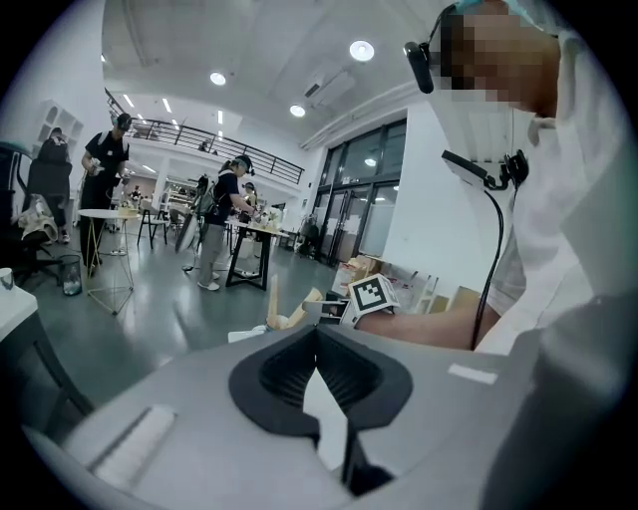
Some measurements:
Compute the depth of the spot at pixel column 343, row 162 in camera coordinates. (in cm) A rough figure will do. 487 cm
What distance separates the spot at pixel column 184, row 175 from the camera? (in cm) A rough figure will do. 485 cm
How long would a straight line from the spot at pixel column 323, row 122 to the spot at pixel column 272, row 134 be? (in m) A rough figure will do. 2.23 m
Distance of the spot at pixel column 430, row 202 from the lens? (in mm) 2207 mm
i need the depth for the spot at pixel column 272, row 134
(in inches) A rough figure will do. 211 in
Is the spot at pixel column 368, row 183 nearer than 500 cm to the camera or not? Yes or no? yes
